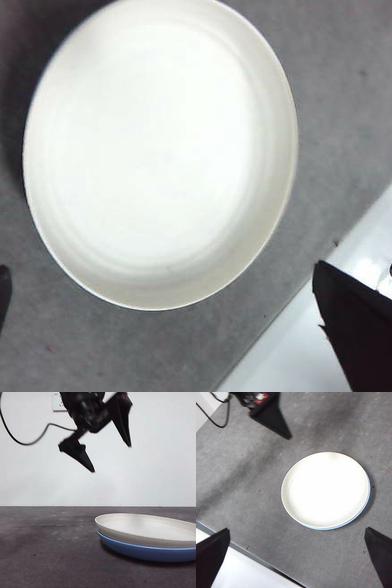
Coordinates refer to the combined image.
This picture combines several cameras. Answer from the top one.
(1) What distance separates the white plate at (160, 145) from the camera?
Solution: ~11.4 in
